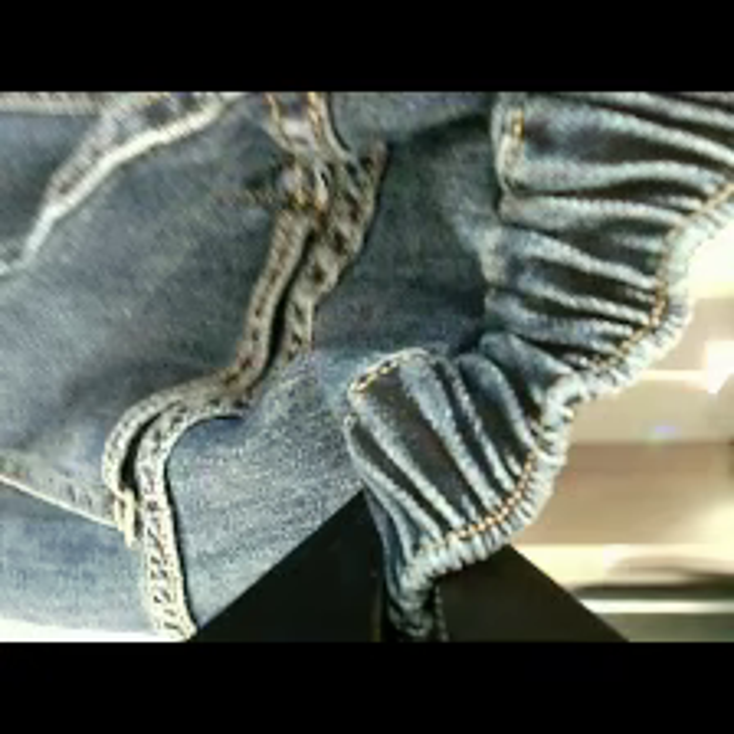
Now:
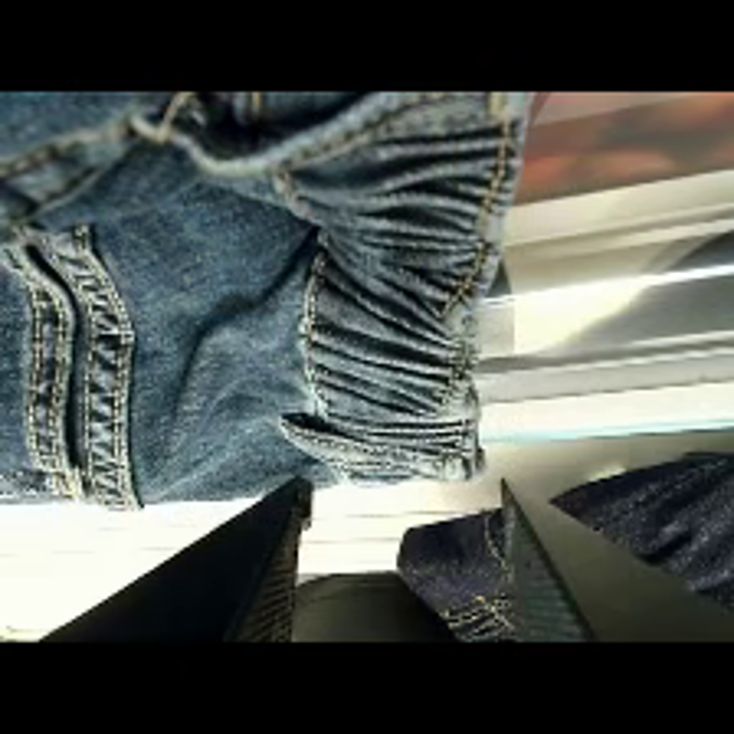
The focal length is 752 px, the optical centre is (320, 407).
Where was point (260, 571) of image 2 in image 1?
on the gripper
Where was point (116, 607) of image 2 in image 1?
on the gripper
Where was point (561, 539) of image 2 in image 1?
on the gripper
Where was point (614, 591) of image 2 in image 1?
on the gripper
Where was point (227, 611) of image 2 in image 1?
on the gripper
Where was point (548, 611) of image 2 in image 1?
on the gripper
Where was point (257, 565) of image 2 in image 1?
on the gripper
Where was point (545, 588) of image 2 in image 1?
on the gripper
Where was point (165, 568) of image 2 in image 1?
on the gripper
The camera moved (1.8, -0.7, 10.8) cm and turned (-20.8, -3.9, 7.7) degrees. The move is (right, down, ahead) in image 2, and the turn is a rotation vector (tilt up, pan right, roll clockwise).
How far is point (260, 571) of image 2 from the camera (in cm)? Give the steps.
Same point in image 1: it moves with the camera, so can't triangulate
Depth ≈ 12.2 cm
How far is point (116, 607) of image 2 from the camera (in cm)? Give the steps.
Same point in image 1: it moves with the camera, so can't triangulate
Depth ≈ 10.5 cm
